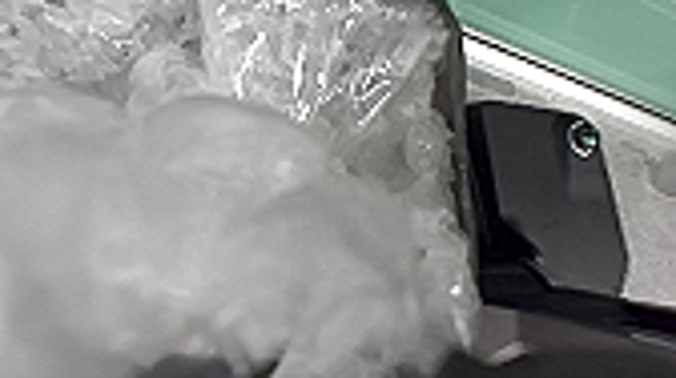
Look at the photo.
Along the camera's viewing axis, the spot at pixel x=549, y=215 is 55.4 centimeters out.
The nearer to the camera, of the spot at pixel x=496, y=62 and the spot at pixel x=529, y=178, is the spot at pixel x=529, y=178.
In the real scene, the spot at pixel x=525, y=211 and the spot at pixel x=541, y=219 are separated by 3.1 centimeters, point to point.
The spot at pixel x=541, y=219 is at a depth of 54.8 centimeters.
Between the spot at pixel x=633, y=114 and the spot at pixel x=525, y=211, the one more in the foreground is the spot at pixel x=525, y=211.
